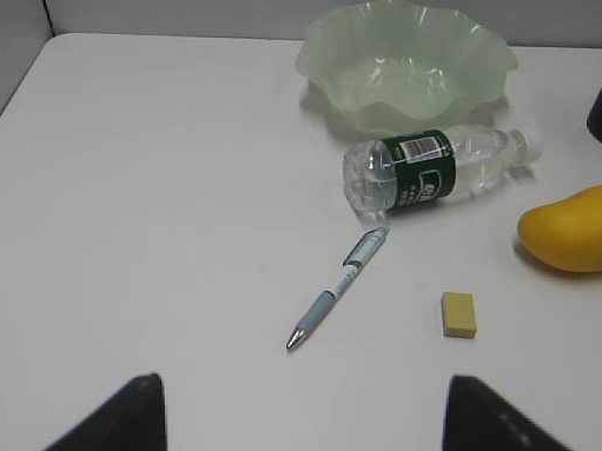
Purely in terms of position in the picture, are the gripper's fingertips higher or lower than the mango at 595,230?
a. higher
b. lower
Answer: b.
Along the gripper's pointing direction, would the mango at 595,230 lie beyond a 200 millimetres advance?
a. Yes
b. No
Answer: a.
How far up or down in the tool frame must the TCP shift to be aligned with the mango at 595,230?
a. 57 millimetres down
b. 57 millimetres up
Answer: a.
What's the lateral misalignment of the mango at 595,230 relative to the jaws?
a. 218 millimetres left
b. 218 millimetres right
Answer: b.
